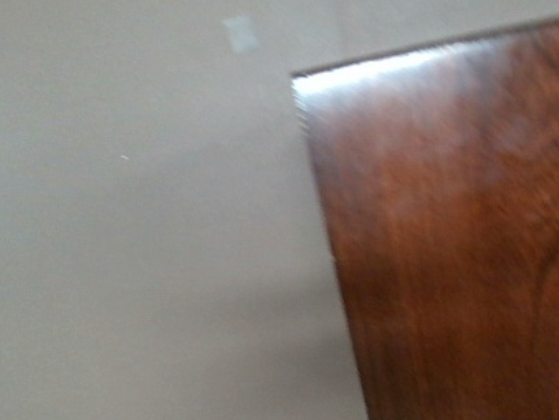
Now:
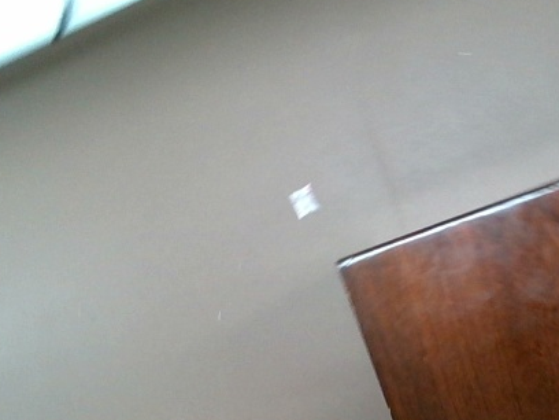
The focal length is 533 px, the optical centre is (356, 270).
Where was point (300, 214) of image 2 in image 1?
[235, 48]
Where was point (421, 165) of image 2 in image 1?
[381, 13]
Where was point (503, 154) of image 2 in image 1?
[472, 16]
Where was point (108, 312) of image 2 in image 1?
out of view
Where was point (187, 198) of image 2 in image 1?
[93, 6]
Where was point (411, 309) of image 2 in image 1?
[373, 144]
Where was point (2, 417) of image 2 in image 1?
out of view
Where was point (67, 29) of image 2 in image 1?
out of view
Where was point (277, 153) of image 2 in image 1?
out of view
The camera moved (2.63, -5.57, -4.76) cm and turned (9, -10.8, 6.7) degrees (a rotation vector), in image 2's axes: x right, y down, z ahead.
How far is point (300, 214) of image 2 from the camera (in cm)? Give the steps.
Same point in image 1: (235, 48)
Lens distortion: small
With the camera's turn undone = (235, 48) rotated by (-9, 10.8, -6.7) degrees = (322, 154)
Disparity in y = 154 - 214 = -60 px
Pixels from centre = 154 - 270 = -116 px
Depth = (focal length · move down - pixels from centre · move ahead) / disparity = (533 · (-5.57) - (-116) · (-4.76)) / (-60) = (-2968.81 - 552.16) / (-60) = -3520.97 / (-60) = 58.7 cm
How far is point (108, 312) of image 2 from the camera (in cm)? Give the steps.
Same point in image 1: out of view, so can't triangulate
Estimated depth ≈ 63.8 cm
